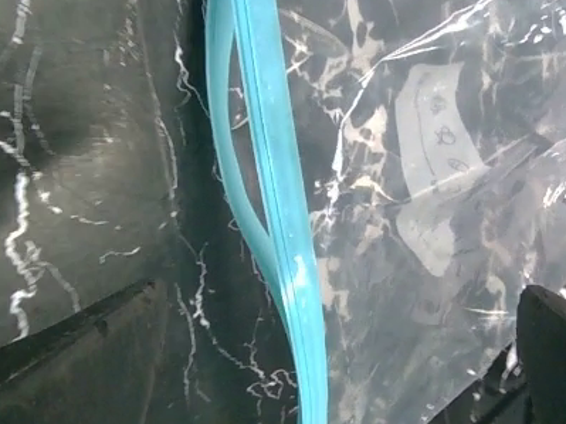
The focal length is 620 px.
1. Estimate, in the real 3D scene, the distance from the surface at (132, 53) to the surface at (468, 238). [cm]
23.0
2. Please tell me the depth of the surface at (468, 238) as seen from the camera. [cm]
34.8
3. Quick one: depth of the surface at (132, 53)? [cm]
18.9
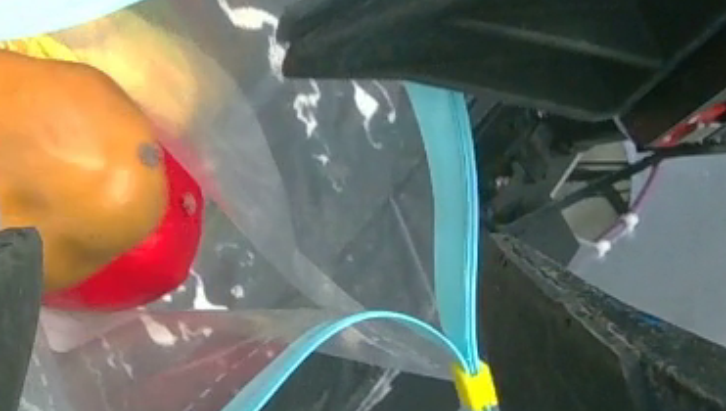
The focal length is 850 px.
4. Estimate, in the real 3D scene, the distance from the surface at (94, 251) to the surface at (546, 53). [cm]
13.3
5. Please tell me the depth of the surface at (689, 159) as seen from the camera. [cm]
69.1
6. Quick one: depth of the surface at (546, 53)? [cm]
19.4
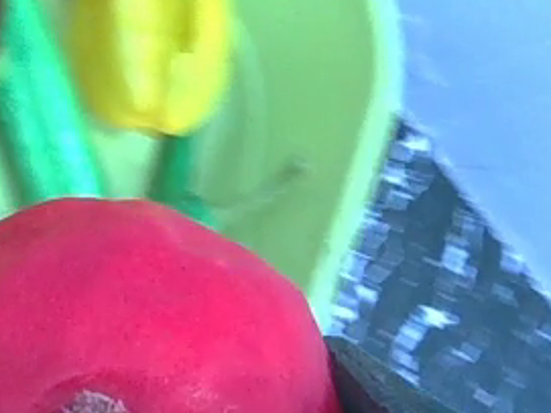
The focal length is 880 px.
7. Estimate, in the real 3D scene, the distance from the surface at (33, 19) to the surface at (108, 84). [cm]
3.7
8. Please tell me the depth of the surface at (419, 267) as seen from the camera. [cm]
50.4
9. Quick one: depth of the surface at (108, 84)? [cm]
33.0
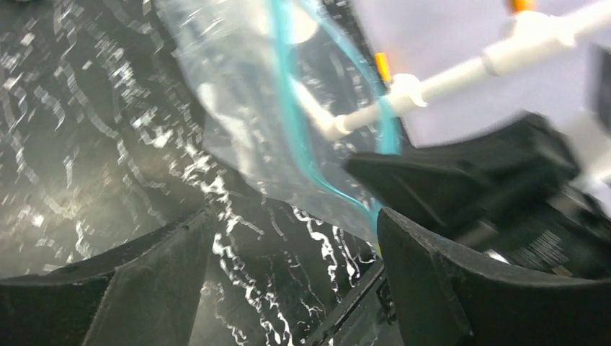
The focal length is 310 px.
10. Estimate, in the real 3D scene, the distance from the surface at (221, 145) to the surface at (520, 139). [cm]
32.0
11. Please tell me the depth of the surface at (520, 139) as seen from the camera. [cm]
17.3
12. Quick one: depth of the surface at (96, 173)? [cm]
30.5
